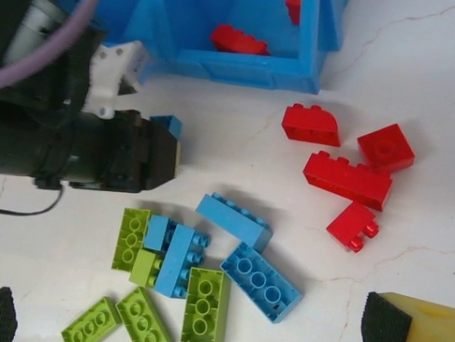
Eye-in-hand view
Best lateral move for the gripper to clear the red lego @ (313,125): left.
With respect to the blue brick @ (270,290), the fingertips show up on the left side of the frame.
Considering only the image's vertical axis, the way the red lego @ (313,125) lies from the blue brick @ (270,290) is up.
